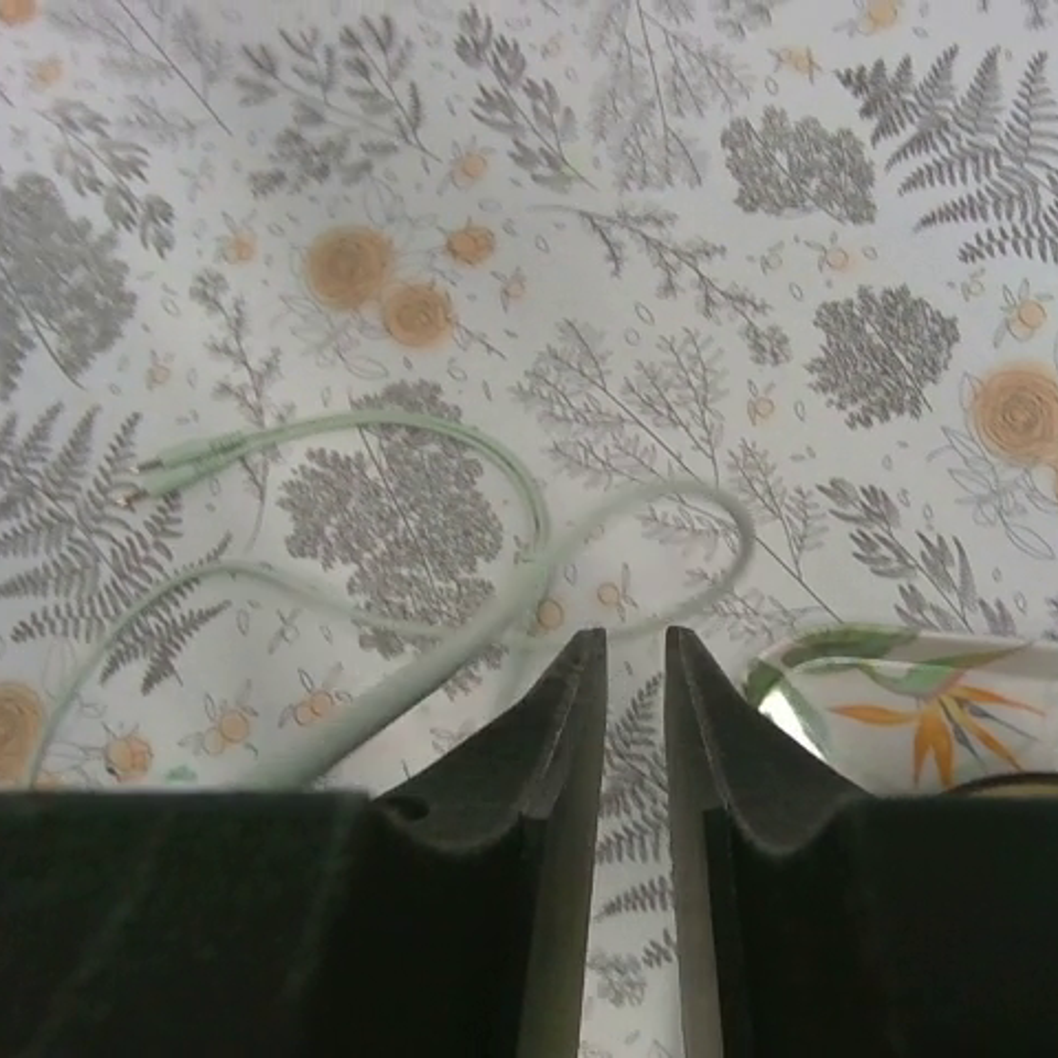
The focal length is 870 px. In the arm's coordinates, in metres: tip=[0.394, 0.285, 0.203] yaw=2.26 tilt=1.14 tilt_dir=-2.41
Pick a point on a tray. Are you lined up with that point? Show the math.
Tray: pixel (909, 710)
Spot straight below the gripper: (680, 718)
Gap right in the image ≈ 0.084 m
Gap up in the image ≈ 0.002 m
Image right, in the arm's axes = (cos(yaw), sin(yaw)) = (cos(2.26), sin(2.26)) = (-0.636, 0.772)
Image up, in the arm's axes = (-sin(yaw), cos(yaw)) = (-0.772, -0.636)
Move = gap right · image right + gap up · image up = 0.084 · (-0.636, 0.772) + 0.002 · (-0.772, -0.636) = (-0.055, 0.064) m
Goal = tip + move = (0.394, 0.285) + (-0.055, 0.064) = (0.339, 0.349) m
Length of the move = √((-0.055)² + 0.064²) = 0.084 m
Lined up (within 0.02 m)? 0.084 ≥ 0.02, so no
